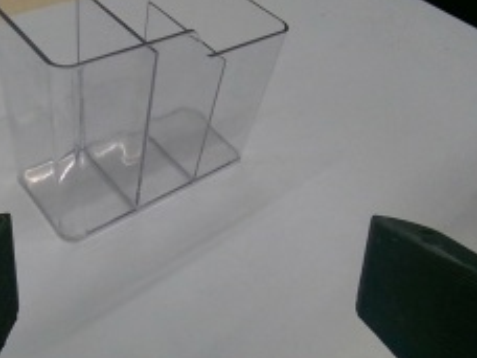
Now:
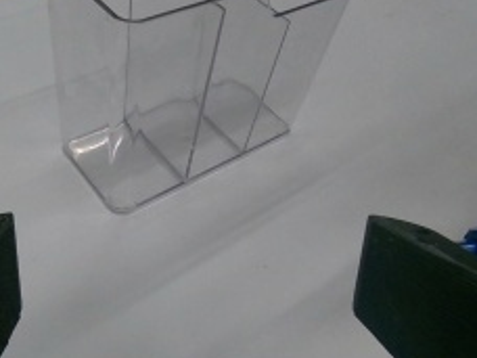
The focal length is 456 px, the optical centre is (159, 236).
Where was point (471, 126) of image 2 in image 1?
[414, 152]
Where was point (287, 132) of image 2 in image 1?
[238, 159]
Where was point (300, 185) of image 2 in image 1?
[248, 210]
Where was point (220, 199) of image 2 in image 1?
[171, 225]
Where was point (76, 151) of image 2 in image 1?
[30, 180]
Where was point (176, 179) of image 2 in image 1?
[128, 206]
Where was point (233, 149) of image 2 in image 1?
[183, 177]
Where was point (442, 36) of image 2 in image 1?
[389, 65]
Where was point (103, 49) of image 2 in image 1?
[44, 89]
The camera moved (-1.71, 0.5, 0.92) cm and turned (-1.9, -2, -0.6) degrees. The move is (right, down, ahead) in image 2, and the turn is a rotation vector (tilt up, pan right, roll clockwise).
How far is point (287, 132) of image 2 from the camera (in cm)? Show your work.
In image 1: (238, 159)
Lens distortion: small
Without the rotation = (238, 159) rotated by (1.9, 2, 0.6) degrees = (256, 144)
Shift in x = 256 − 287 = -31 px
Pixels from centre = 256 − 159 = 97 px
Depth = (focal length × move right − pixels from centre × move ahead) / shift = (456 × (-1.71) − 97 × 0.92) / (-31) = (-779.76 − 89.24) / (-31) = -869 / (-31) = 28.0 cm
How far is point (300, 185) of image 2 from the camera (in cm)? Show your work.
In image 1: (248, 210)
Lens distortion: small
Without the rotation = (248, 210) rotated by (1.9, 2, 0.6) degrees = (265, 196)
Shift in x = 265 − 300 = -35 px
Pixels from centre = 265 − 159 = 106 px
Depth = (focal length × move right − pixels from centre × move ahead) / shift = (456 × (-1.71) − 106 × 0.92) / (-35) = (-779.76 − 97.52) / (-35) = -877.28 / (-35) = 25.1 cm
